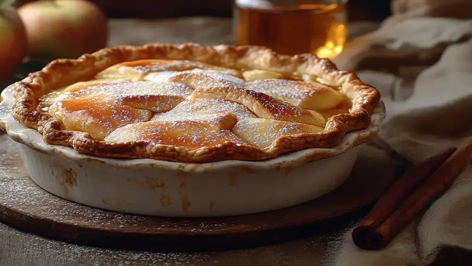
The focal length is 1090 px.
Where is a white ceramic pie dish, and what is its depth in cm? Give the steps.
Location: (184, 179)
Opposite edges: (28, 170), (343, 179)
Size in the image = √((343 - 28)² + (179 - 170)²) = 315 px
Actual size ≈ 17.7 cm
Distance from the camera = focal length · actual size / size in the image = 1090 · 17.7 / 315 = 61.2 cm
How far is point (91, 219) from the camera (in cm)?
61.2
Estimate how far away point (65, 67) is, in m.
0.728
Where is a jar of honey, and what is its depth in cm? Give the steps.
Location: (292, 7)
Opposite edges: (234, 0), (346, 13)
Size in the image = √((346 - 234)² + (13 - 0)²) = 113 px
Actual size ≈ 9.2 cm
Distance from the camera = focal length · actual size / size in the image = 1090 · 9.2 / 113 = 88.7 cm
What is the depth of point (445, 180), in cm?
66.2
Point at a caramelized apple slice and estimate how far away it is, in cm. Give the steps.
Location: (174, 135)
Opposite edges: (109, 135), (244, 143)
Size in the image = √((244 - 109)² + (143 - 135)²) = 135 px
Actual size ≈ 7.7 cm
Distance from the camera = focal length · actual size / size in the image = 1090 · 7.7 / 135 = 62.2 cm
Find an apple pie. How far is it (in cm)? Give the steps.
Location: (192, 103)
Opposite edges: (15, 103), (378, 103)
Size in the image = 378 - 15 = 363 px
Actual size ≈ 22.2 cm
Distance from the camera = focal length · actual size / size in the image = 1090 · 22.2 / 363 = 66.7 cm
